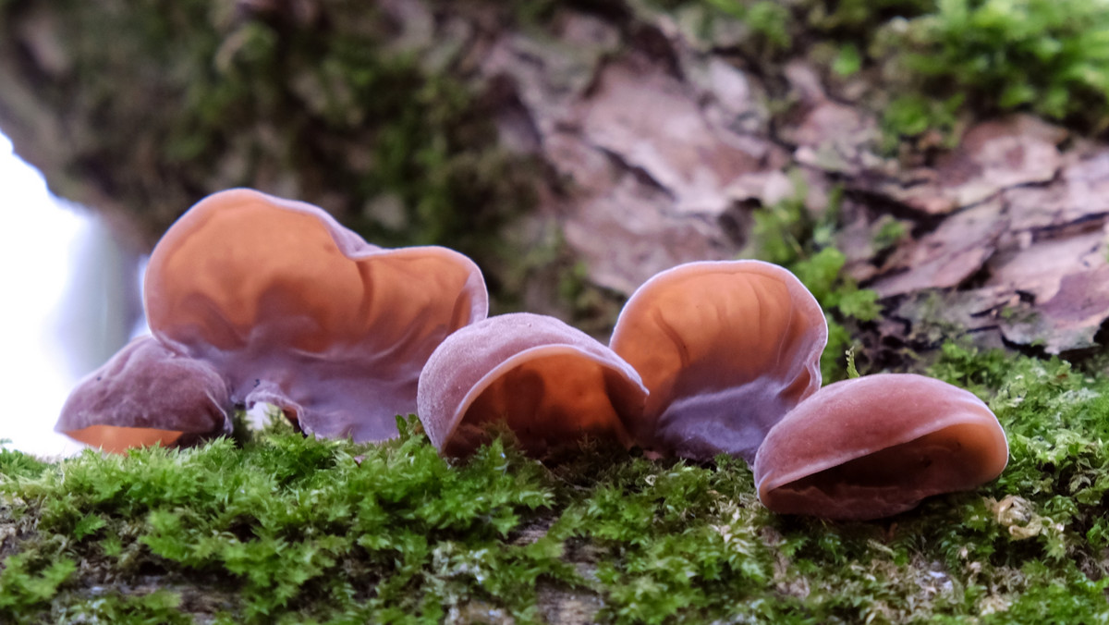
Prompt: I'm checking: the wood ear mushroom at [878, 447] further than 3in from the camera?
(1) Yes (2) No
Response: (1)

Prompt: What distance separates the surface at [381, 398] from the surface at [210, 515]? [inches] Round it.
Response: 2in

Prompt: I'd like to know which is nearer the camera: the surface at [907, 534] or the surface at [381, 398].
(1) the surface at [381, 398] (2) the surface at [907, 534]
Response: (2)

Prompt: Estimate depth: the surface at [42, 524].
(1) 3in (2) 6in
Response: (2)

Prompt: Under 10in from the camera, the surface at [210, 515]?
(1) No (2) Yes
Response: (2)

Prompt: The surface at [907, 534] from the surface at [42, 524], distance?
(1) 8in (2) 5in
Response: (2)

